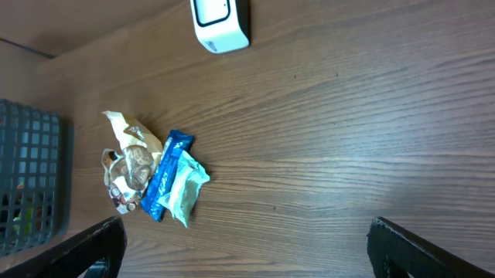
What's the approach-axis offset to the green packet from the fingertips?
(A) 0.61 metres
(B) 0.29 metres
(B) 0.29 metres
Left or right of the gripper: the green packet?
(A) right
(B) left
(B) left
